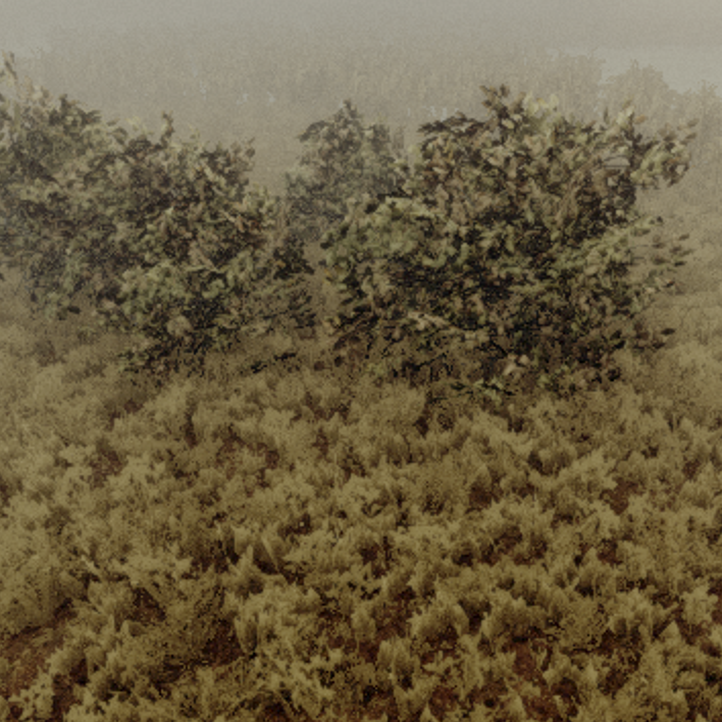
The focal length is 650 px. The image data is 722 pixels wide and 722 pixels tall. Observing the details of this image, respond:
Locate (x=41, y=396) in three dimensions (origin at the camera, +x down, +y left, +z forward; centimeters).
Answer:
(41, 363, 833)

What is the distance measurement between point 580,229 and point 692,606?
4.07 m

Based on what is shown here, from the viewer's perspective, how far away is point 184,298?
332 inches

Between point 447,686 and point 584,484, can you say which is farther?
point 584,484

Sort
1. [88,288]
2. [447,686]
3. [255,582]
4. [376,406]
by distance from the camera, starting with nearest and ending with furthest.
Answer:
[447,686], [255,582], [376,406], [88,288]

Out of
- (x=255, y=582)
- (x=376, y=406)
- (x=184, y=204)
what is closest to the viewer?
(x=255, y=582)

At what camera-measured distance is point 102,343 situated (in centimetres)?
945

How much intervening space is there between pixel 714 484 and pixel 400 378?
4160mm

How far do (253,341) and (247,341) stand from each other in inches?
3.0

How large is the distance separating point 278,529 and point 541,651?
265cm

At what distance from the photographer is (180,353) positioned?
9174 mm

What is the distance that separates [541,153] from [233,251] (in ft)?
13.9

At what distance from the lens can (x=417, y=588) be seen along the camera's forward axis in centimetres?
567

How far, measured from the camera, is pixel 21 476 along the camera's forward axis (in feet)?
24.7

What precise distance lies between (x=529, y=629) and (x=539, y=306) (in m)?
3.68

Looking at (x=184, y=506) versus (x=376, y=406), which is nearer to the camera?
(x=184, y=506)

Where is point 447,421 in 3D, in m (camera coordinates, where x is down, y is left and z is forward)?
(0.73, -1.08, 7.89)

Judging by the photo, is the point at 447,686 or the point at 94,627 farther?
the point at 94,627

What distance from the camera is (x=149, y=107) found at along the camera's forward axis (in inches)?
950

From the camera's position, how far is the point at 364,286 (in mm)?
7435

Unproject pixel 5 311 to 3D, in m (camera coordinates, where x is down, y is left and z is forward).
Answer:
(-0.73, 5.01, 10.38)

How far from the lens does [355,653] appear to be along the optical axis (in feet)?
16.4
